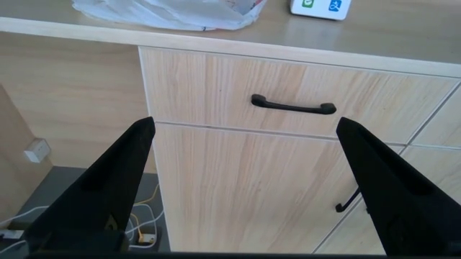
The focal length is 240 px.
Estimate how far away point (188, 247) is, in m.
0.74
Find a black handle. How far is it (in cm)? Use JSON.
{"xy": [327, 108], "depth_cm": 35.7}
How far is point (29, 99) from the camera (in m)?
0.98
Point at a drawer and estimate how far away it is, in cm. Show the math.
Pixel: (202, 85)
Opposite edges: (145, 83), (433, 110)
Apparent size = √((433 - 145)² + (110 - 83)²) = 289 px
Real size ≈ 43.5 cm
Depth = focal length × real size / apparent size = 240 × 43.5 / 289 = 36.1 cm
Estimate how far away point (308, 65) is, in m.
0.32
